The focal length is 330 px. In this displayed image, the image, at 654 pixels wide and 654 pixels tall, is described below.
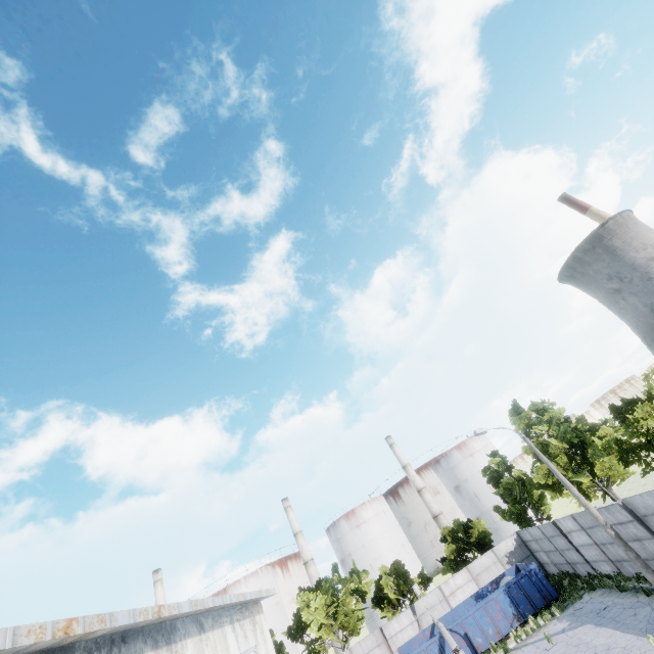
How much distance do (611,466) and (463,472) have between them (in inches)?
1727

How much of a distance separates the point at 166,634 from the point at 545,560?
3428 centimetres

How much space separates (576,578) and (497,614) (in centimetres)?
713

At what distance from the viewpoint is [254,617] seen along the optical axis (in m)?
9.91

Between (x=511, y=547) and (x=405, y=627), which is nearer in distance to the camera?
(x=405, y=627)

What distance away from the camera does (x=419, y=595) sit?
28.0 metres

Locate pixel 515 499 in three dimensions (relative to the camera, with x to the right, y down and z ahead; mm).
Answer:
(18648, 17031, 32344)

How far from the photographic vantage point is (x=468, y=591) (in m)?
28.8

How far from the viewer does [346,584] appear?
34.5 meters

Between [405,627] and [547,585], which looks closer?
[547,585]

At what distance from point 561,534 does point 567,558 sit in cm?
268

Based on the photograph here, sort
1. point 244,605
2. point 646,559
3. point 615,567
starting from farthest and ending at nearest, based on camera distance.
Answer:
point 615,567
point 646,559
point 244,605

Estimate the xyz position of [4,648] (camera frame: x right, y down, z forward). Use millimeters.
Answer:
(-3222, 3211, 3268)

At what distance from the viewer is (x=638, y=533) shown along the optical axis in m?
17.0

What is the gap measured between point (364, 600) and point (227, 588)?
35987 millimetres

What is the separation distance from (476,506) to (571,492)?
48.9 metres

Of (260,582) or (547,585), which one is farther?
(260,582)

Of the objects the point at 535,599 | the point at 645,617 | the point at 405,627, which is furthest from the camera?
the point at 405,627

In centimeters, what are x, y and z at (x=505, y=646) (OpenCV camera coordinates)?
(1103, 1974, 2022)

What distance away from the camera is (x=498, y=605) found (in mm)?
22812

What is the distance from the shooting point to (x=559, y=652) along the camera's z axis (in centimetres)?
1662

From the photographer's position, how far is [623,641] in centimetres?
1433

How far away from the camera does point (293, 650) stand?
53562 millimetres
